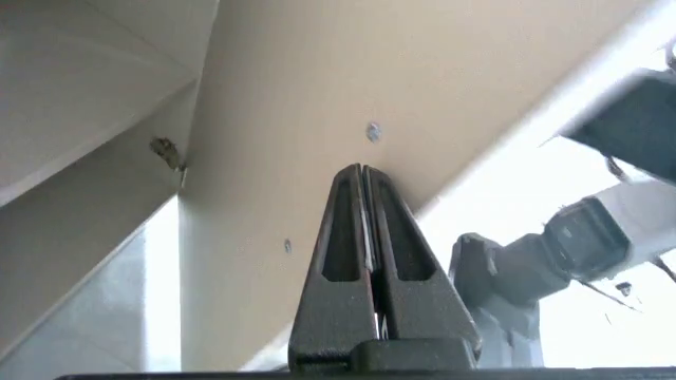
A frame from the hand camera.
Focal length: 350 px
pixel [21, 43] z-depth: 14.9 inches
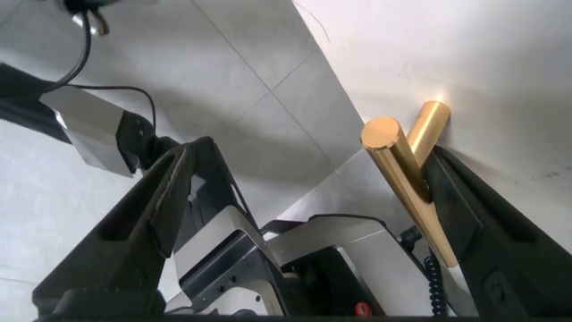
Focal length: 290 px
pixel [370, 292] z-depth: 20.3 inches
